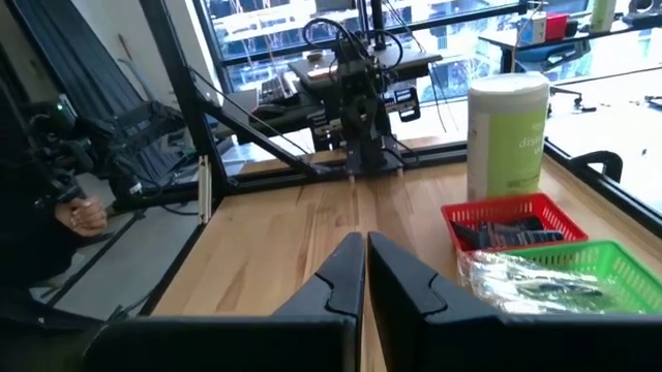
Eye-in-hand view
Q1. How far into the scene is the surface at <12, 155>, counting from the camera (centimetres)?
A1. 59 cm

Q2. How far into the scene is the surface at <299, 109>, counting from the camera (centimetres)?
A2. 110 cm

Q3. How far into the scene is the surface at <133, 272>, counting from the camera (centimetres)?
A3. 189 cm

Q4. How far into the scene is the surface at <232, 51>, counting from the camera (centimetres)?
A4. 331 cm

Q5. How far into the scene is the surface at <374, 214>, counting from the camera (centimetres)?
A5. 62 cm

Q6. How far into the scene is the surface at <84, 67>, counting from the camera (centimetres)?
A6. 227 cm

